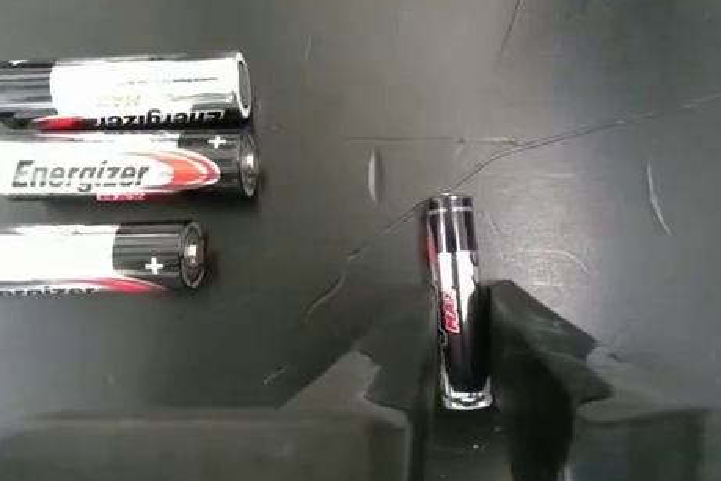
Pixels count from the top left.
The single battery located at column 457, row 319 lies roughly 1 centimeter from the fingertips.
